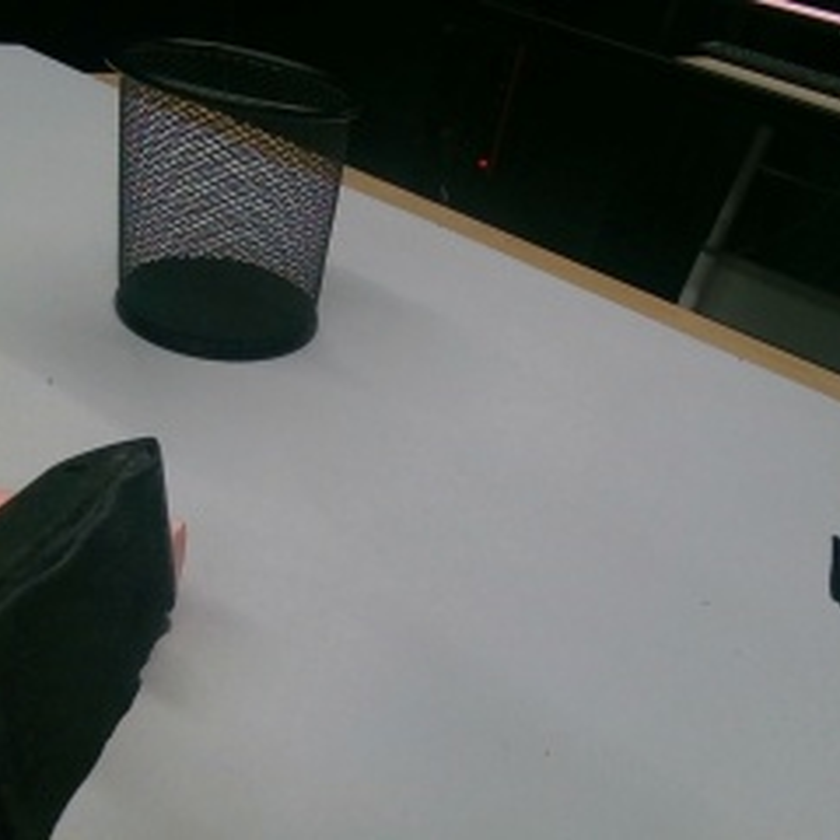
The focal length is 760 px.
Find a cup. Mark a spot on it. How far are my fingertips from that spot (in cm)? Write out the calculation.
Where the fingertips would meet: pixel (503, 464), depth: about 11.2 cm
Cup: pixel (236, 117), depth: about 24.7 cm
Forward = object depth - fingertip depth = 24.7 - 11.2 = 13.5 cm
Right of the fingertips: about -7.6 cm
Down from the fingertips: about -10.5 cm
Straight-line distance = sqrt(forward^2 + right^2 + down^2) = sqrt(13.5^2 + (-7.6)^2 + (-10.5)^2) = 18.7 cm
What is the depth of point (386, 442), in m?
0.274
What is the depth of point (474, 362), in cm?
34.2
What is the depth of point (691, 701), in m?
0.205
